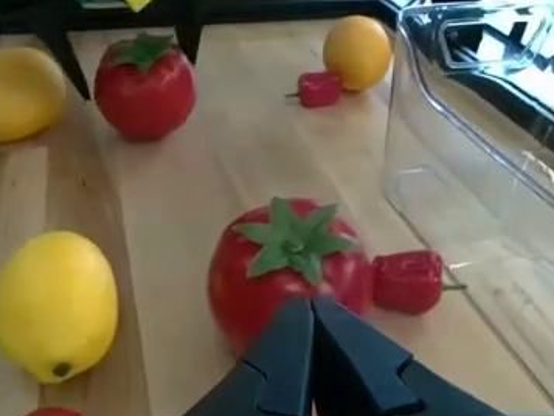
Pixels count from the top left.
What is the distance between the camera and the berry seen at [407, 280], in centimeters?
24.2 centimeters

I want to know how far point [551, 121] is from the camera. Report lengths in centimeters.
38.7 centimeters

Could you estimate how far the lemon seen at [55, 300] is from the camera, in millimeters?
192 millimeters

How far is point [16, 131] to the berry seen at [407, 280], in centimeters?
26.8 centimeters

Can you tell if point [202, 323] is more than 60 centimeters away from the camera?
nope

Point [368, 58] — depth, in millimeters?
425 millimeters

